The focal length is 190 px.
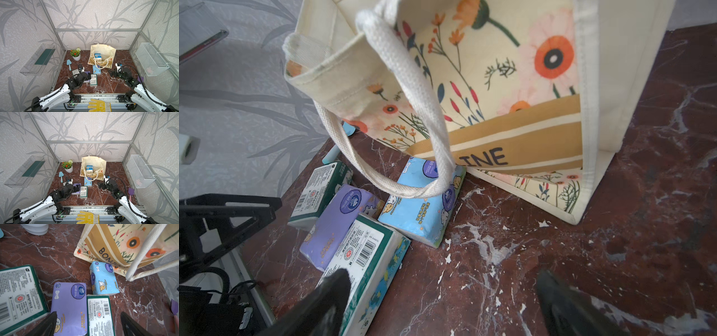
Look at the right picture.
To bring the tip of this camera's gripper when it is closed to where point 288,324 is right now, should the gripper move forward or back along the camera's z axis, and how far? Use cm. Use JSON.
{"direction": "back", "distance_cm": 3.4}

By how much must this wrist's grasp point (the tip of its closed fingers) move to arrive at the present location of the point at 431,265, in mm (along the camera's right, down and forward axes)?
(-15, 86, 194)

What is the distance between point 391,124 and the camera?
0.626ft

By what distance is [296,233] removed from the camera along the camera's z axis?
463mm

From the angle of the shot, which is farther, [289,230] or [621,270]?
[289,230]

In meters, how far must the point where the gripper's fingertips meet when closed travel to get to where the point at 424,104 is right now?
0.088

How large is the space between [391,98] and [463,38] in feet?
0.228

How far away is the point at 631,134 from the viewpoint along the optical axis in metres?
0.271

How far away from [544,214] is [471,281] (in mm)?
131

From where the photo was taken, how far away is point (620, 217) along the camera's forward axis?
0.228 m

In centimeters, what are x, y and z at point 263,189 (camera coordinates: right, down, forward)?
(-58.0, 6.2, 61.3)

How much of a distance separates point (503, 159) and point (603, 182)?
15.9 cm

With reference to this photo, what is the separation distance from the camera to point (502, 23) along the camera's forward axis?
115 mm

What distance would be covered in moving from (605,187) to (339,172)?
0.498 m

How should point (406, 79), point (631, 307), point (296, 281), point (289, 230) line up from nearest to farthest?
point (406, 79), point (631, 307), point (296, 281), point (289, 230)

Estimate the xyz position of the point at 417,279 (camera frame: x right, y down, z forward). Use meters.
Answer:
(-0.036, 0.156, 0.286)

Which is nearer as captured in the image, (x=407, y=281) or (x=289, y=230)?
(x=407, y=281)

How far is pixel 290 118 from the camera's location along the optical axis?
0.646 meters

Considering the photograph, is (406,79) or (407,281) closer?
(406,79)

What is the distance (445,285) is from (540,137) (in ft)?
0.722

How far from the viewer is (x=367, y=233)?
29.3cm

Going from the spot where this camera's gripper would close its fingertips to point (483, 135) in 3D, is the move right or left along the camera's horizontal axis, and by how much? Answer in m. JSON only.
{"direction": "right", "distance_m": 0.042}

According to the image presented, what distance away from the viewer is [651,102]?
0.931ft

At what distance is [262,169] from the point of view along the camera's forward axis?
60.6 cm

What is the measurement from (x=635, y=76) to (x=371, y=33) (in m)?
0.229

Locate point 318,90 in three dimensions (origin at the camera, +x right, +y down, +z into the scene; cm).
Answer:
(-8.7, -5.3, 13.5)

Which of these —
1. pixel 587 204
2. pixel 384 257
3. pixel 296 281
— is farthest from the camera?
pixel 296 281
